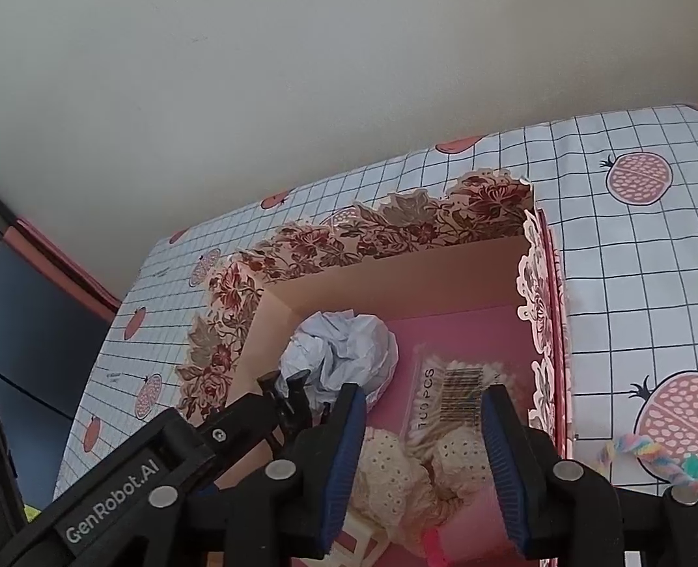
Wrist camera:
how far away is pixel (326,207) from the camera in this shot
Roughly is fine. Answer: 0.49 m
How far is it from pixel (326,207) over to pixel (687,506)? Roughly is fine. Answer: 0.47 m
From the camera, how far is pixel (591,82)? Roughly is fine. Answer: 0.36 m
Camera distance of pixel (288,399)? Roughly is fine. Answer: 0.26 m
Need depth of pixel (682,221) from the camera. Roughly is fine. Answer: 0.22 m
